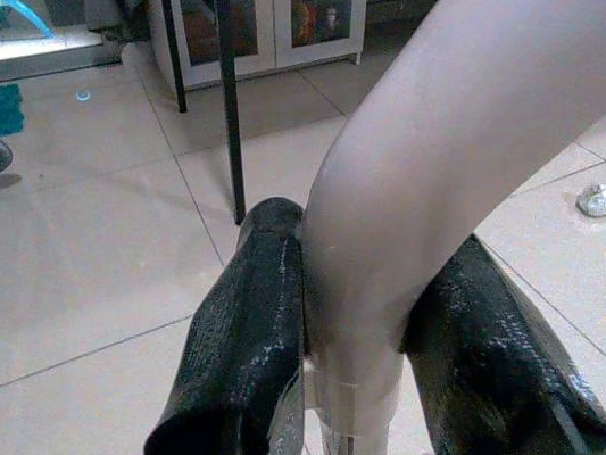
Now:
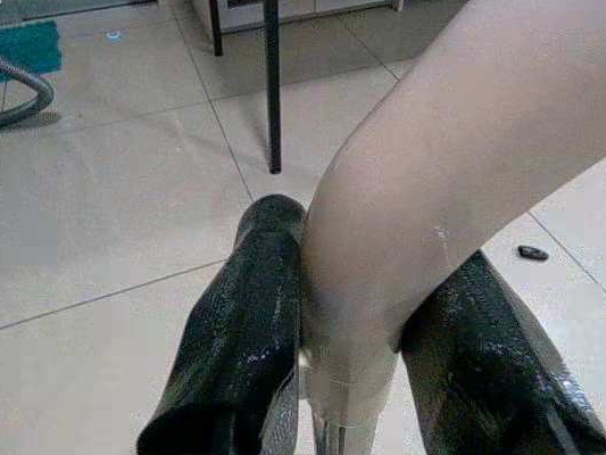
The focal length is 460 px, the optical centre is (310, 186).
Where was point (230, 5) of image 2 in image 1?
[192, 62]
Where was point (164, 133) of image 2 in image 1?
[128, 190]
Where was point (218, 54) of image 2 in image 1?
[183, 110]
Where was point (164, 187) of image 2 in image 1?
[128, 244]
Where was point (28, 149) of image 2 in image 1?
out of view
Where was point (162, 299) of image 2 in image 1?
[125, 362]
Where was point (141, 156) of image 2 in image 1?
[104, 214]
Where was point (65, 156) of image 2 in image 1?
[25, 218]
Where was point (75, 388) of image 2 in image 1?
out of view
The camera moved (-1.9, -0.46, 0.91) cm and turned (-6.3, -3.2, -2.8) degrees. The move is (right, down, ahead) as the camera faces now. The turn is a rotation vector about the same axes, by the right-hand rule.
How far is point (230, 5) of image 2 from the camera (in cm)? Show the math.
Match in image 1: (192, 62)
Lens distortion: small
Corrected for the turn = (192, 62) rotated by (6.3, 3.2, 2.8) degrees = (223, 3)
Parallax in x = 223 - 230 = -7 px, too small to triangulate
Depth ≈ 128.7 cm
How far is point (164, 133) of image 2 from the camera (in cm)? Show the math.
Match in image 1: (128, 190)
Lens distortion: small
Corrected for the turn = (128, 190) rotated by (6.3, 3.2, 2.8) degrees = (157, 132)
Parallax in x = 157 - 164 = -7 px, too small to triangulate
Depth ≈ 107.5 cm
